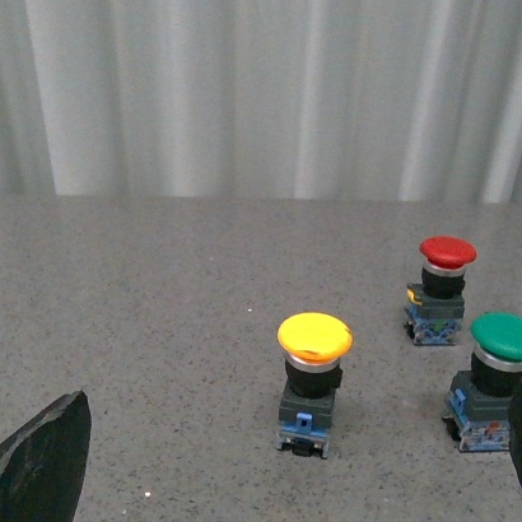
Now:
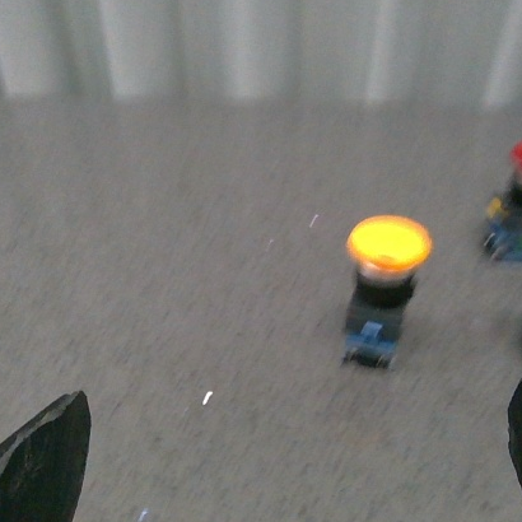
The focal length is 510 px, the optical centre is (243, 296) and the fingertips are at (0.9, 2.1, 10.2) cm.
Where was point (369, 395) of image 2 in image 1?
[305, 484]
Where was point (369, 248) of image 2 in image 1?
[296, 344]
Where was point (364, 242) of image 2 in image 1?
[291, 338]
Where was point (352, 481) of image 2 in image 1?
out of view
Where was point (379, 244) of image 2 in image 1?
[305, 339]
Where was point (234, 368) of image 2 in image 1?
[173, 465]
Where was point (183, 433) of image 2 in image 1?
out of view
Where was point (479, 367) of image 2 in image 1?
[405, 450]
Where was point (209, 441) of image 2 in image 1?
out of view
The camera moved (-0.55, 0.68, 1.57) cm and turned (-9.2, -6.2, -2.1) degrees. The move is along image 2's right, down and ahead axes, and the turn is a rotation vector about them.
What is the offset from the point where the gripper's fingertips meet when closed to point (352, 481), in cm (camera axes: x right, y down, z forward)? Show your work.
In image 1: out of view, so can't triangulate
Depth ≈ 22.6 cm
Right of the camera = (x - centre x) × depth / focal length = (352 - 243) × 22.6 / 510 = 4.8 cm
Down from the camera = (y - centre y) × depth / focal length = (481 - 296) × 22.6 / 510 = 8.2 cm
Offset = (right, down, depth) - fingertips = (4.8, 8.2, 22.6) - (0.9, 2.1, 10.2) = (3.9, 6.1, 12.4) cm
Between the fingers? no
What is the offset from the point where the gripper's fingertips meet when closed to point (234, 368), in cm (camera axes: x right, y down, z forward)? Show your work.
In image 1: (173, 465)
Lens distortion: small
Corrected for the turn = (173, 465) rotated by (9.2, 6.2, 2.1) degrees = (226, 375)
Shift in x = 226 - 234 = -8 px, too small to triangulate
Depth ≈ 28.4 cm
Right of the camera = (x - centre x) × depth / focal length = (234 - 243) × 28.4 / 510 = -0.5 cm
Down from the camera = (y - centre y) × depth / focal length = (368 - 296) × 28.4 / 510 = 4.0 cm
Offset = (right, down, depth) - fingertips = (-0.5, 4.0, 28.4) - (0.9, 2.1, 10.2) = (-1.4, 1.9, 18.2) cm
Between the fingers? no
